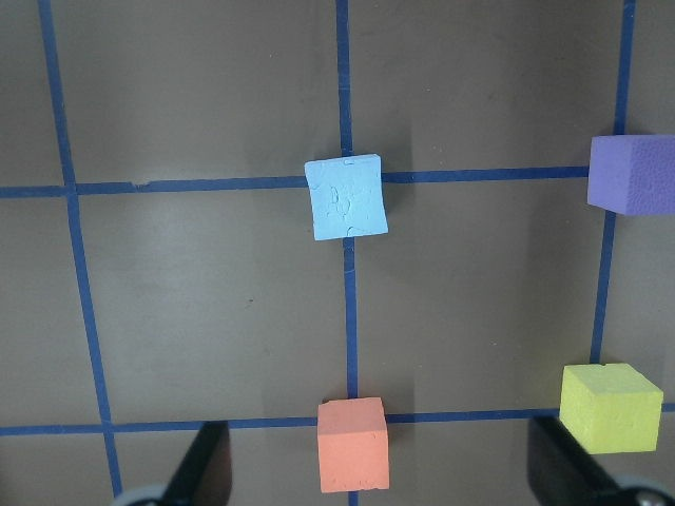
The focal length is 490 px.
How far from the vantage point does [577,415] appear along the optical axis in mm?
457

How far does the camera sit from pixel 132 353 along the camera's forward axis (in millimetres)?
473

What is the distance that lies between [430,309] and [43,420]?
40.1 cm

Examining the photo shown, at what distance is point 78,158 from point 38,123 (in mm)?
43

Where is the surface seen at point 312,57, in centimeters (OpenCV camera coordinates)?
(-2.3, -16.4, 41.1)

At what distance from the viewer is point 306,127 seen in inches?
16.73

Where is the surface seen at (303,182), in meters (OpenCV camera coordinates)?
(-0.032, -0.062, 0.436)

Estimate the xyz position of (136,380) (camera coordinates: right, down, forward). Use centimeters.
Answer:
(-19.9, 12.4, 48.0)

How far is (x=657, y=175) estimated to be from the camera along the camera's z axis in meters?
0.372

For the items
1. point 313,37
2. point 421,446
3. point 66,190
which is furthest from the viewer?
point 421,446

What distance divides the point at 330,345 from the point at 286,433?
4.18 inches

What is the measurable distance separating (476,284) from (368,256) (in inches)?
4.13

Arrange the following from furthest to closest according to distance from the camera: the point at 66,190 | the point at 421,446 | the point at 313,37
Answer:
the point at 421,446 → the point at 66,190 → the point at 313,37

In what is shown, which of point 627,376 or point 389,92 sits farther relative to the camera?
point 627,376

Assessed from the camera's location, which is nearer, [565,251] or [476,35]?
[476,35]

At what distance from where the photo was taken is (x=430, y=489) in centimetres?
51.3

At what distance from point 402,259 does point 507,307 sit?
4.41 inches

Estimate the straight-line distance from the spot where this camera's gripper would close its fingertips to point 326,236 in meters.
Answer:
0.239

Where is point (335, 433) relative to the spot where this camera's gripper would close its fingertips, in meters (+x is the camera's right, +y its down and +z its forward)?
(-0.015, 0.101, 0.270)

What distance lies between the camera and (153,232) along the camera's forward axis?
44.5 centimetres

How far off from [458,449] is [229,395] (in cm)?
23.9

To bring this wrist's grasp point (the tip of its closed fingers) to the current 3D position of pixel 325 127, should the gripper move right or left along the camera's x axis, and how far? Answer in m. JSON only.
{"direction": "left", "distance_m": 0.024}

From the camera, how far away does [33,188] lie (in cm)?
43.5

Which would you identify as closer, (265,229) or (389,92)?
(389,92)

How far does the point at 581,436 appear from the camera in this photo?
0.449 m

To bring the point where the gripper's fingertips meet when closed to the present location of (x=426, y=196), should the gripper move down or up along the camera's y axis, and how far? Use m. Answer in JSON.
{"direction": "up", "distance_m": 0.108}

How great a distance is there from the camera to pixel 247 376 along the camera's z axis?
480mm
